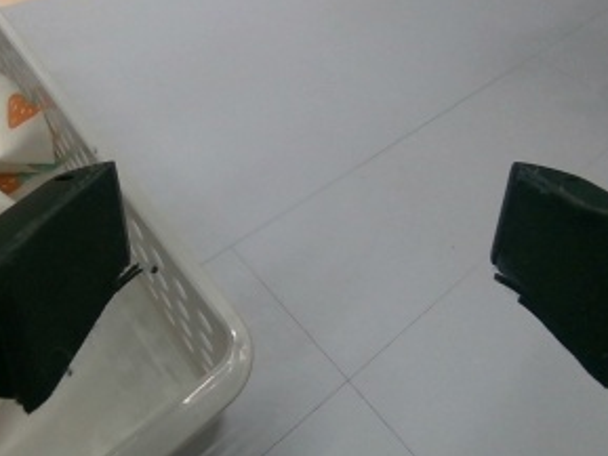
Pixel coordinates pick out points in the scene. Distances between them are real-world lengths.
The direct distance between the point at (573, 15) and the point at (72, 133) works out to 44.4 cm.
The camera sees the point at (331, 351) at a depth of 21.7 cm.
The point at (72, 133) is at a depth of 17.8 cm.
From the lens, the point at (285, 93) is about 32.3 cm away.
